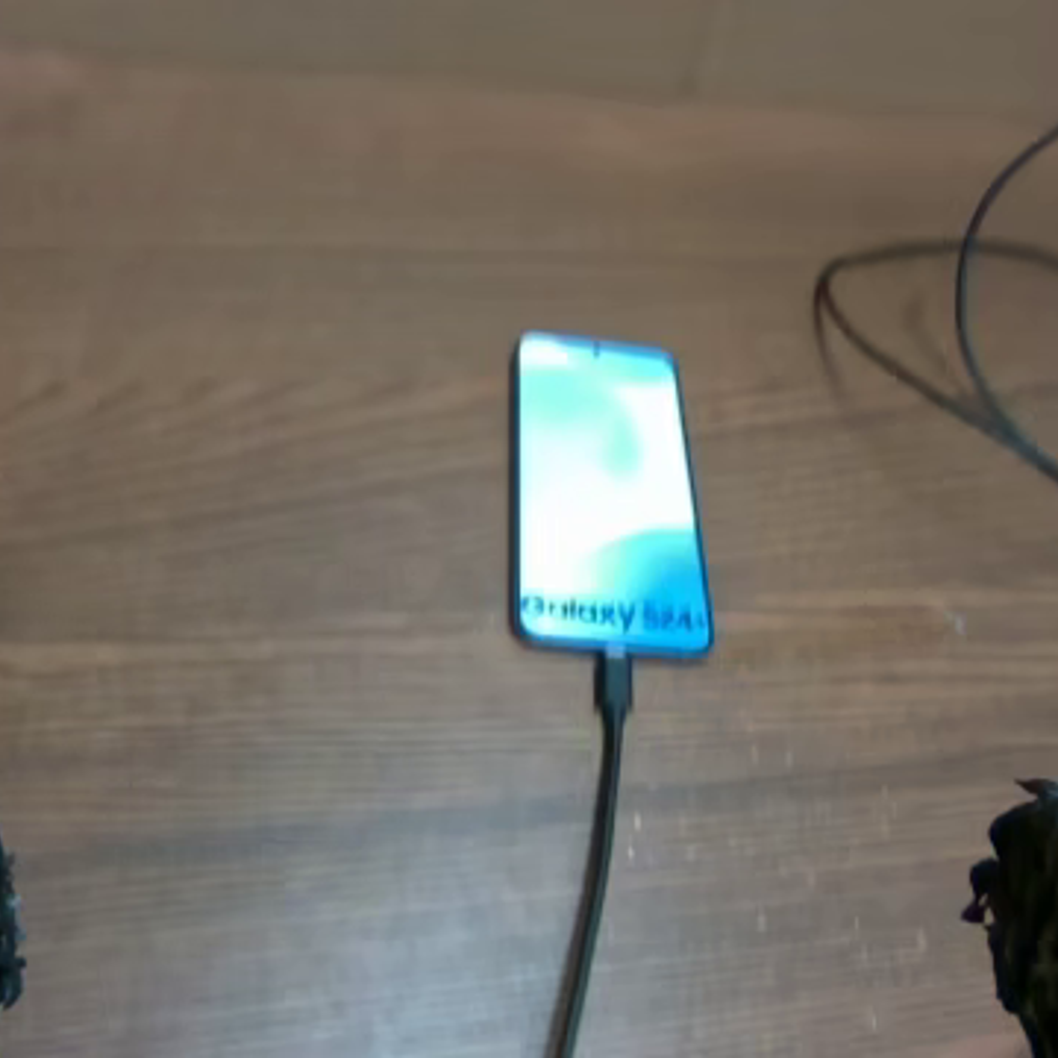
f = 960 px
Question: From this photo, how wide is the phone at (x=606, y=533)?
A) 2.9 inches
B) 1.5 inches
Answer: A

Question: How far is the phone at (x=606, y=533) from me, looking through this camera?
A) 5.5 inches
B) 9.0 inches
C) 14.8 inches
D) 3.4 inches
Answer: C

